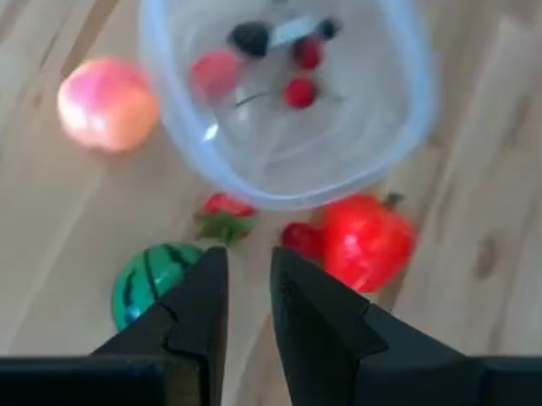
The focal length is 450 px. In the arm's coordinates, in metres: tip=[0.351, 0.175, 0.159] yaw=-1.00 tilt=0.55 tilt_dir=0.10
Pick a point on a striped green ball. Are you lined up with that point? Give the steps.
Striped green ball: pixel (148, 283)
Where the gripper would land: (173, 261)
Error right in the image ≈ -0.013 m
Error up in the image ≈ -0.011 m
Image right, in the arm's axes = (cos(yaw), sin(yaw)) = (cos(-1.00), sin(-1.00)) = (0.540, -0.841)
Image up, in the arm's axes = (-sin(yaw), cos(yaw)) = (0.841, 0.540)
Move = error right × image right + error up × image up = -0.013 × (0.540, -0.841) + (-0.011) × (0.841, 0.540) = (-0.016, 0.005) m
Goal = tip + move = (0.351, 0.175) + (-0.016, 0.005) = (0.335, 0.180) m
Distance to move = √((-0.016)² + 0.005²) = 0.017 m
Lined up (within 0.02 m)? 0.017 < 0.02, so yes
